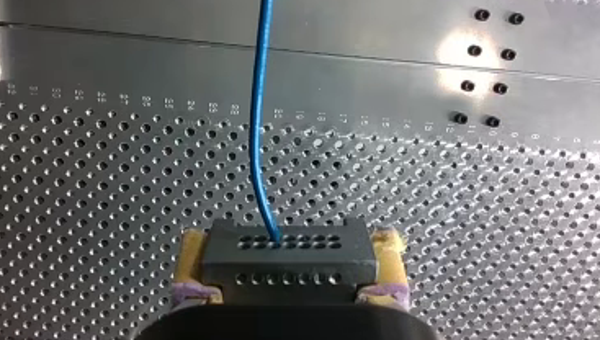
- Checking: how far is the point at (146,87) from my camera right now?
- 45.0 centimetres
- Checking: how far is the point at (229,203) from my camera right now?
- 48.5 centimetres
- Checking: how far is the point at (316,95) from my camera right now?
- 45.9 centimetres
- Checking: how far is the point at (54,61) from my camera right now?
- 44.0 centimetres
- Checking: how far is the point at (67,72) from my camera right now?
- 44.3 centimetres
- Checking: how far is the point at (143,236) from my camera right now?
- 49.1 centimetres
